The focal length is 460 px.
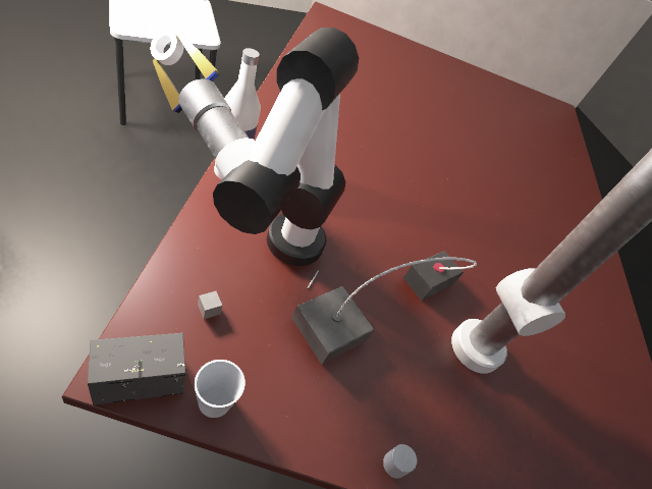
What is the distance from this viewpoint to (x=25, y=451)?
1.266m

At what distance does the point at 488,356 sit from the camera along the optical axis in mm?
905

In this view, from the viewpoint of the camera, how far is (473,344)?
0.909m

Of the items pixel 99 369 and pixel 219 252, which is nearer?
pixel 99 369

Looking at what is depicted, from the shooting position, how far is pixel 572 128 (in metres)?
1.734

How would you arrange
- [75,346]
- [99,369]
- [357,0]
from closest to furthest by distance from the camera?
[99,369] → [75,346] → [357,0]

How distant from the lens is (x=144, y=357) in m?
0.668

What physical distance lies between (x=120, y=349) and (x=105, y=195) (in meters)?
1.409

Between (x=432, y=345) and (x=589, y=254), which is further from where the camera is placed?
(x=432, y=345)

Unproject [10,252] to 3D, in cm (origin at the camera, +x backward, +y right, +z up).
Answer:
(-161.5, -111.1, -2.7)

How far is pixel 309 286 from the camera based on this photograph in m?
0.927

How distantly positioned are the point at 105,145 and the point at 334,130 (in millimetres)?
1658

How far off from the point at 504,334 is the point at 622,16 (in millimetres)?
1431

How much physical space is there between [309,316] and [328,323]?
38mm

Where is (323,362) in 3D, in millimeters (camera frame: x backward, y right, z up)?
(-821, -5, -211)

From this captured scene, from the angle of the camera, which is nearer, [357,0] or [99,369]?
[99,369]

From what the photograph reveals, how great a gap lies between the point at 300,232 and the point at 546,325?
479 millimetres

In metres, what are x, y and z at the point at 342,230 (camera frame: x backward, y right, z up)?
(-1.057, 0.039, 0.032)

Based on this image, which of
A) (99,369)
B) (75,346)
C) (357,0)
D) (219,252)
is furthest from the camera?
(357,0)

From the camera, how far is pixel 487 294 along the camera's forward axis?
1.060 meters

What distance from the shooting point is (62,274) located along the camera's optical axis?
1618mm

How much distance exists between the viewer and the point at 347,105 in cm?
139.5

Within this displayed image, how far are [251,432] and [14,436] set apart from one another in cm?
96.6
